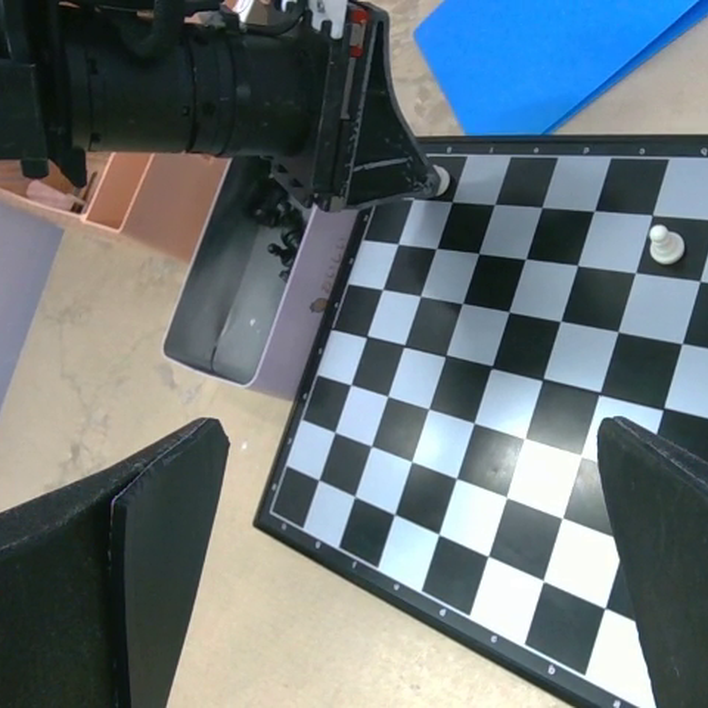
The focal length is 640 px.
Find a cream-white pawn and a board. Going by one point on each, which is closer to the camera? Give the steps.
Cream-white pawn: at (667, 250), depth: about 30.8 cm
Board: at (515, 331), depth: about 35.2 cm
Comparison: 30.8 < 35.2
Closer to the camera: cream-white pawn
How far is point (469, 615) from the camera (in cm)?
32.5
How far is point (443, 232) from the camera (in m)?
0.399
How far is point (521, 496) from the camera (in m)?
0.326
